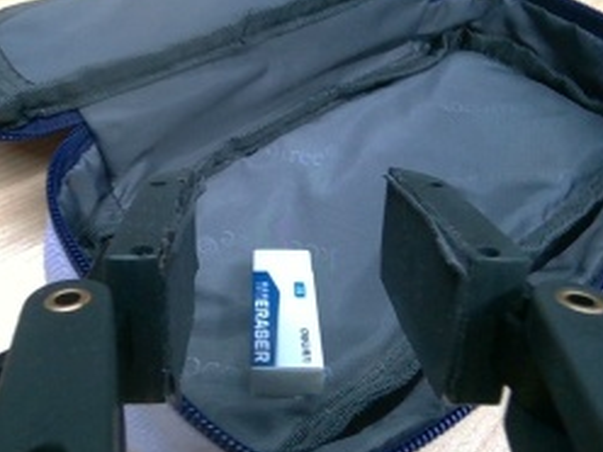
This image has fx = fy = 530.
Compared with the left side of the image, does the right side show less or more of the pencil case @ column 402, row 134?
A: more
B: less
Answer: A: more
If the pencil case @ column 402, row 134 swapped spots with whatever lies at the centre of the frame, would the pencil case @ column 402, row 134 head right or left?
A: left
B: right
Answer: A: left
